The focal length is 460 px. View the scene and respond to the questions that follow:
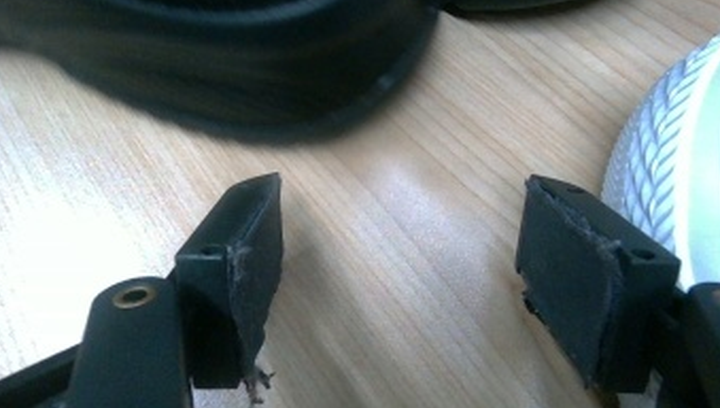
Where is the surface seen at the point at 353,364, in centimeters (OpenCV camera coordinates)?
(-0.1, 3.4, 10.0)

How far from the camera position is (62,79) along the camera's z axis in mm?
137

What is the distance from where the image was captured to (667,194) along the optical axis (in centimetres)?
8.2

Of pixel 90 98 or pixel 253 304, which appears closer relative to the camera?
pixel 253 304

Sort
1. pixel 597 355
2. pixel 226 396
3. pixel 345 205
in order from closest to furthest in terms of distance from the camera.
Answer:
pixel 597 355 < pixel 226 396 < pixel 345 205

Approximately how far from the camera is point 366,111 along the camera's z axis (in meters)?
0.13

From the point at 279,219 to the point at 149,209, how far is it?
45 mm

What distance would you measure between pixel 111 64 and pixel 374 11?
2.76 inches

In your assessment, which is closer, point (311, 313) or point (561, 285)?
point (561, 285)

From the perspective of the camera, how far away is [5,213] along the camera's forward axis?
116 mm

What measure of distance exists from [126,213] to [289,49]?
5.9 cm

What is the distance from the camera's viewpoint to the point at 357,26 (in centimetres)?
10.6

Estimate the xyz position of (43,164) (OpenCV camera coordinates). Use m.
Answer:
(-0.085, -0.011, 0.123)

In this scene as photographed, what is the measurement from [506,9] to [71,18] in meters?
0.12

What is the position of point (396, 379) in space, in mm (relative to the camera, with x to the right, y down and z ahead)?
(8, 37, 98)

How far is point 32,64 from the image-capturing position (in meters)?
0.14

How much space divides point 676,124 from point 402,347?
70 millimetres

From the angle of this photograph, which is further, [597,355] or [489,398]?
[489,398]

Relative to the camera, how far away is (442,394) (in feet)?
0.32

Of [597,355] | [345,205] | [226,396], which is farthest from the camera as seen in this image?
[345,205]

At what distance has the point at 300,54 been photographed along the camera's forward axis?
0.10m

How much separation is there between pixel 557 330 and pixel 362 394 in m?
0.04

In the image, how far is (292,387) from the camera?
0.10m
